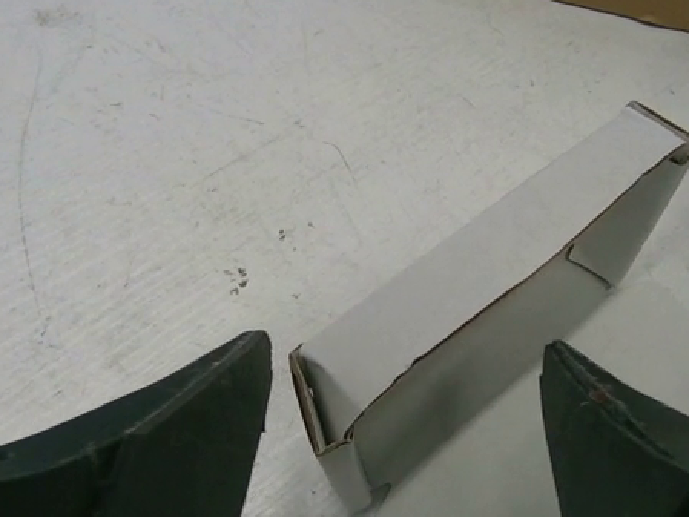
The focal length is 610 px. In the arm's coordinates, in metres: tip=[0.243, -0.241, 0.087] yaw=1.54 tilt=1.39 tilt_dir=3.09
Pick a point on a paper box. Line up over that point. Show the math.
Paper box: at (412, 362)
Going straight down, the gripper lands at: (403, 350)
Gap right in the picture ≈ 0.002 m
Gap up in the picture ≈ -0.006 m
Picture right, in the arm's axes = (cos(yaw), sin(yaw)) = (cos(1.54), sin(1.54)) = (0.031, 1.000)
Picture up, in the arm's axes = (-sin(yaw), cos(yaw)) = (-1.000, 0.031)
Move = gap right × picture right + gap up × picture up = 0.002 × (0.031, 1.000) + (-0.006) × (-1.000, 0.031) = (0.006, 0.002) m
New position = tip + move = (0.243, -0.241) + (0.006, 0.002) = (0.249, -0.239) m
Distance to move = √(0.006² + 0.002²) = 0.006 m
Already lined up (within 0.02 m)? 0.006 < 0.02, so yes
